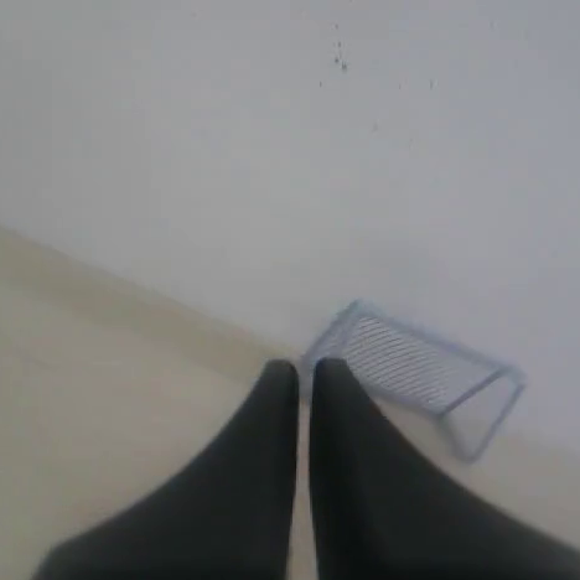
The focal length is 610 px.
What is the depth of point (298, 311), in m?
0.72
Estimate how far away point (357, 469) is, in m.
0.08
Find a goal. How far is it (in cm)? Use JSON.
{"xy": [423, 371], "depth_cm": 74.1}
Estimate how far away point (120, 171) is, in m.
0.64
